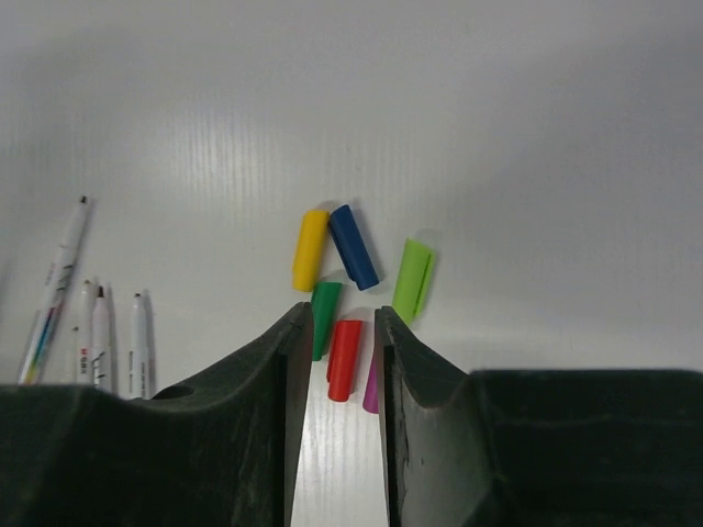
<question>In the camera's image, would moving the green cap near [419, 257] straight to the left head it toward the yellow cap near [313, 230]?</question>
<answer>yes</answer>
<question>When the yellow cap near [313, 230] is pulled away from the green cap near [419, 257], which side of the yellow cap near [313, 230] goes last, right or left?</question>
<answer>right</answer>
